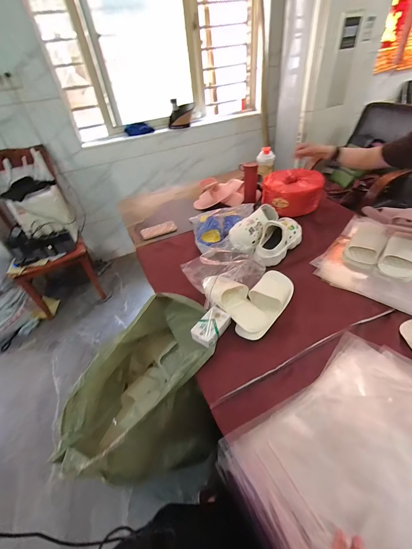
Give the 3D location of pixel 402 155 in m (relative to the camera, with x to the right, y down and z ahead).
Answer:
(0.818, -0.497, 0.988)

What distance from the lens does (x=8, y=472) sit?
0.989 m

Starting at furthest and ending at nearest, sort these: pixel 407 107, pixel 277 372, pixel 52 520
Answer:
1. pixel 407 107
2. pixel 52 520
3. pixel 277 372

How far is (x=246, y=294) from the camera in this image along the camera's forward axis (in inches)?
29.49

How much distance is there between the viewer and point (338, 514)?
1.300 ft

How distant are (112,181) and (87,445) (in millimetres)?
1438

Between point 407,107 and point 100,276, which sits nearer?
point 407,107

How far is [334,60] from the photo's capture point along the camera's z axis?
1366mm

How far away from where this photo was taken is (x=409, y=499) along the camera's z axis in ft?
1.259

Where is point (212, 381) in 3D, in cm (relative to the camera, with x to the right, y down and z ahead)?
(1.6, 26.0, 57.8)

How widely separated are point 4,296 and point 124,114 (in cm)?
133.8

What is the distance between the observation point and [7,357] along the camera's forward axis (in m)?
1.346

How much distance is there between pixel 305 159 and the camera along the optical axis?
1694mm

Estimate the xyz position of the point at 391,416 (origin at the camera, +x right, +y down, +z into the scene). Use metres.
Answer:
(0.364, 0.279, 0.463)

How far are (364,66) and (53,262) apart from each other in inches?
87.53

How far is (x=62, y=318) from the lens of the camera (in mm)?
1452

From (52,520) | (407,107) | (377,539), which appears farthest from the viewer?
(407,107)

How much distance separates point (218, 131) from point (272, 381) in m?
1.764

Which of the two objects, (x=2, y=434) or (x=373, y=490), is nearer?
(x=373, y=490)

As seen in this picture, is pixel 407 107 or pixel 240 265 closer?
pixel 240 265

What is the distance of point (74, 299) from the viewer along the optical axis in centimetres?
154.1

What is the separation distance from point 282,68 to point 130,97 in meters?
1.003

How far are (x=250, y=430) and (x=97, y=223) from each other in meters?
1.608
